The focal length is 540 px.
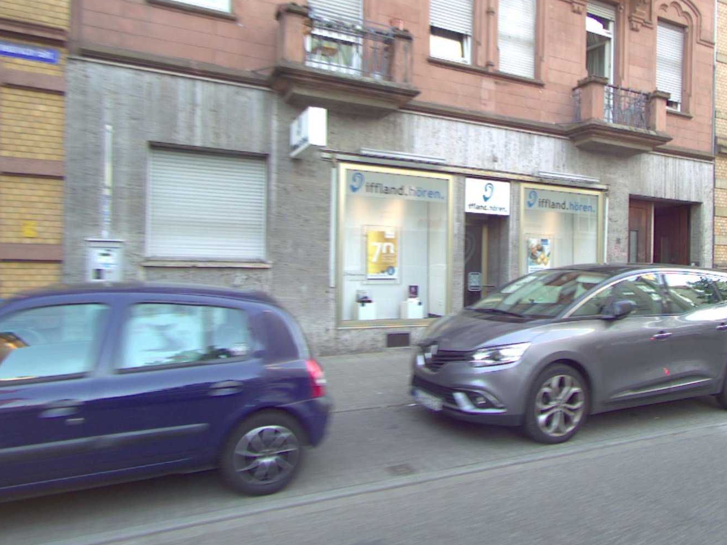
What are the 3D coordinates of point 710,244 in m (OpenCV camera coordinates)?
(8.56, -0.66, 12.60)

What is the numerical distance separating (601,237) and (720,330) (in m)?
5.55

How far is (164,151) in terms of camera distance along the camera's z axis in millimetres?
8210

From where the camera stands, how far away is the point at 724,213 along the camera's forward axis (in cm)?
1283

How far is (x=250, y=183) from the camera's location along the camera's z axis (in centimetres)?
866

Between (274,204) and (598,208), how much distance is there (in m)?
6.86

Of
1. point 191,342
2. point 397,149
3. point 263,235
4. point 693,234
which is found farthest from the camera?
point 693,234

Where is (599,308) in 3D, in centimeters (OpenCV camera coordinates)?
(235, 34, 518)

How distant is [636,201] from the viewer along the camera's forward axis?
12001mm

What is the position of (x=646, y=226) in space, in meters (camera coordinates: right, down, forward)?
(6.67, -1.05, 12.20)

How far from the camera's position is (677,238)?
12.8 m

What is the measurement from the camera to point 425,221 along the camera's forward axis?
34.2 ft

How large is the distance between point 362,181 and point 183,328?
624cm

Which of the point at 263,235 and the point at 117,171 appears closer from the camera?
the point at 117,171

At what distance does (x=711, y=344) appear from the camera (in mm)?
5680

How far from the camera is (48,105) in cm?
748

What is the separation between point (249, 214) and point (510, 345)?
203 inches

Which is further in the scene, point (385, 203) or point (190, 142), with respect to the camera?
point (385, 203)

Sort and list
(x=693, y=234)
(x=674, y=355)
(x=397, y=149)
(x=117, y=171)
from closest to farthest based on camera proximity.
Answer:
1. (x=674, y=355)
2. (x=117, y=171)
3. (x=397, y=149)
4. (x=693, y=234)

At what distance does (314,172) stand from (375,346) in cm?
297

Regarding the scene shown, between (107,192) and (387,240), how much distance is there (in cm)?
458

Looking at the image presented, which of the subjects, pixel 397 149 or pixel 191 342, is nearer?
pixel 191 342

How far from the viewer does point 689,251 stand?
12497mm
